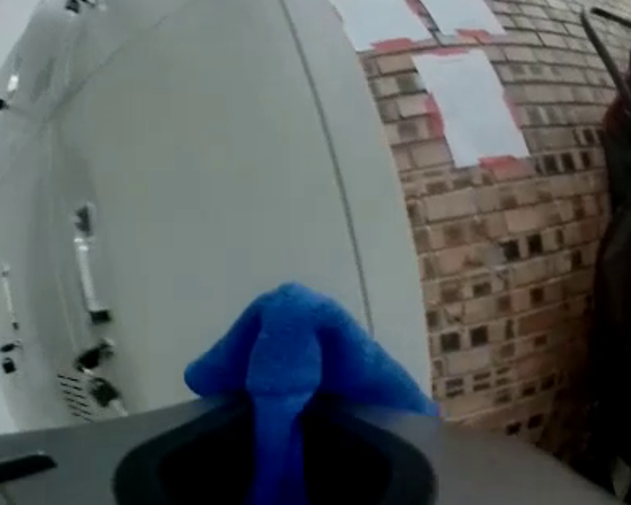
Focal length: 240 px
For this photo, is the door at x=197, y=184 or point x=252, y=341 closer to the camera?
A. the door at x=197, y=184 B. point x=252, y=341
B
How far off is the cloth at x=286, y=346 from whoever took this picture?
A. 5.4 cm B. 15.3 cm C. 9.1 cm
C
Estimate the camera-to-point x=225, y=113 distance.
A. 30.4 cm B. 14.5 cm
B
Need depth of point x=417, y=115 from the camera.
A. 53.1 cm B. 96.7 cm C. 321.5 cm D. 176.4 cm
A
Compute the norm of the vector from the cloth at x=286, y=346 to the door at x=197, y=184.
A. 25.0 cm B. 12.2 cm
B
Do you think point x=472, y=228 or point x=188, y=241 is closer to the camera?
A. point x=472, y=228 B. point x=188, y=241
B
